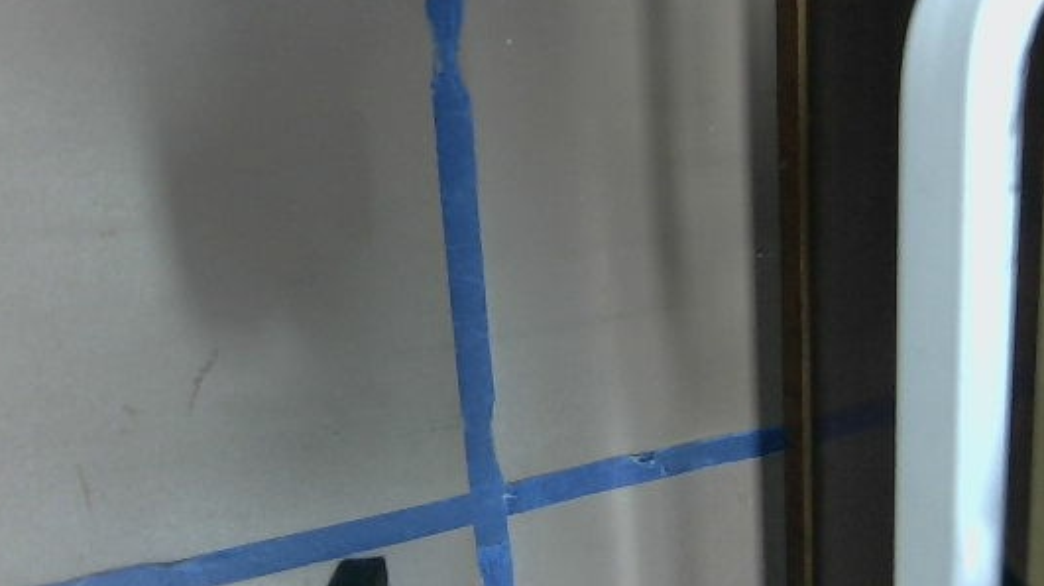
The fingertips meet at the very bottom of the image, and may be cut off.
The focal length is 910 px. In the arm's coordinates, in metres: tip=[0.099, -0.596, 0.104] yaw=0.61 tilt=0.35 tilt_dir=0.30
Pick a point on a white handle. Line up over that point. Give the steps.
White handle: pixel (966, 321)
Where the gripper would land: (503, 375)
Gap right in the picture ≈ 0.038 m
Gap up in the picture ≈ 0.050 m
Picture right, in the arm's axes = (cos(yaw), sin(yaw)) = (cos(0.61), sin(0.61)) = (0.820, 0.573)
Picture up, in the arm's axes = (-sin(yaw), cos(yaw)) = (-0.573, 0.820)
Move = gap right × picture right + gap up × picture up = 0.038 × (0.820, 0.573) + 0.050 × (-0.573, 0.820) = (0.003, 0.063) m
Goal = tip + move = (0.099, -0.596) + (0.003, 0.063) = (0.102, -0.533) m
Distance to move = √(0.003² + 0.063²) = 0.063 m
Lined up to begin with (within 0.02 m)? 0.063 ≥ 0.02, so no
